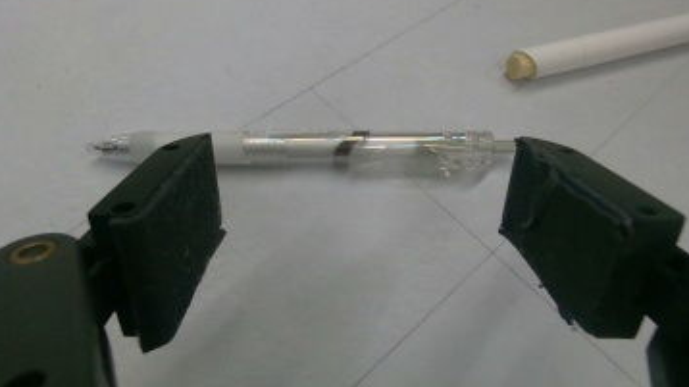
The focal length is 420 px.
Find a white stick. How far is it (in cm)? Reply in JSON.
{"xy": [561, 56], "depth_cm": 16.6}
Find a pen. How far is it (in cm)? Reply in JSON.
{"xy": [449, 151], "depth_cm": 15.0}
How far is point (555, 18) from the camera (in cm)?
19.4
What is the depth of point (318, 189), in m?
0.14
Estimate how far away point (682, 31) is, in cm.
17.6
